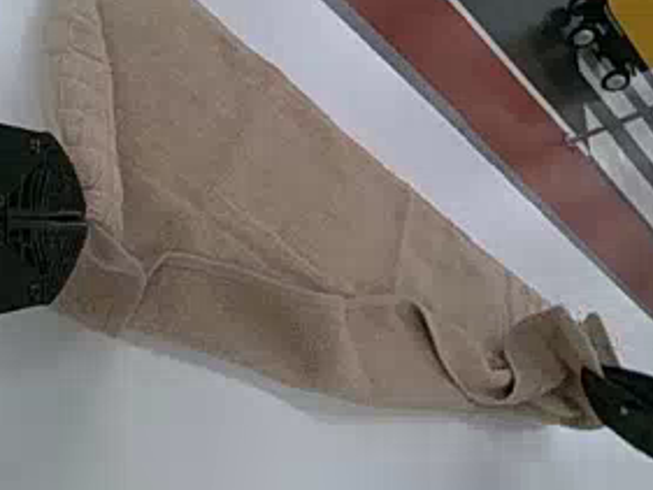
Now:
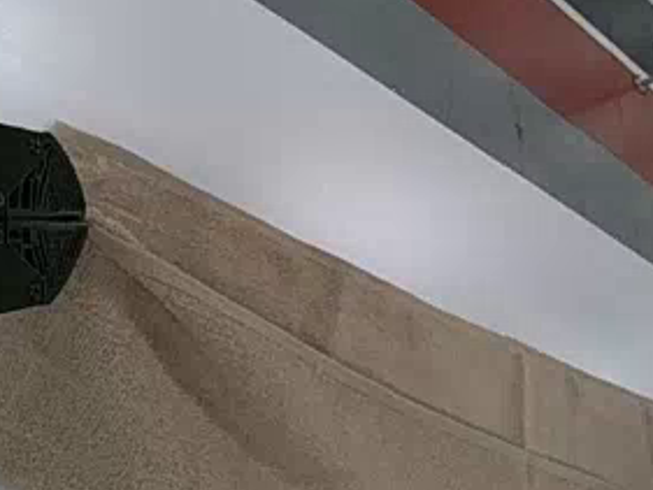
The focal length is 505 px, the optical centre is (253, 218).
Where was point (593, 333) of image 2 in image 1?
[502, 256]
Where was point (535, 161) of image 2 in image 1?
hidden
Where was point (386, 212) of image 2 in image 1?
[348, 121]
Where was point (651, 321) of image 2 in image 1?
[549, 264]
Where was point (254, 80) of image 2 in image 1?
[255, 0]
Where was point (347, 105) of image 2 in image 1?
[324, 38]
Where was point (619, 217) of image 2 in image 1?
hidden
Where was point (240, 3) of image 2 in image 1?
out of view
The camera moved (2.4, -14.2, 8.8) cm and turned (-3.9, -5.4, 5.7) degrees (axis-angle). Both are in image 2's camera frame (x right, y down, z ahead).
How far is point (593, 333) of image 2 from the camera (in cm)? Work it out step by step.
In image 1: (502, 256)
Lens distortion: small
With the camera's turn undone = (502, 256) rotated by (3.9, 5.4, -5.7) degrees = (565, 194)
Parallax in y = 194 - 333 = -139 px
Pixels from centre = 194 - 218 = -24 px
Depth = (focal length × move down - pixels from centre × move ahead) / parallax = (505 × (-14.2) - (-24) × 8.8) / (-139) = (-7171 - (-211.2)) / (-139) = -6959.8 / (-139) = 50.1 cm
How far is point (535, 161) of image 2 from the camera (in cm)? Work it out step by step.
In image 1: hidden, so can't triangulate
Depth by eye ≈ 215.3 cm
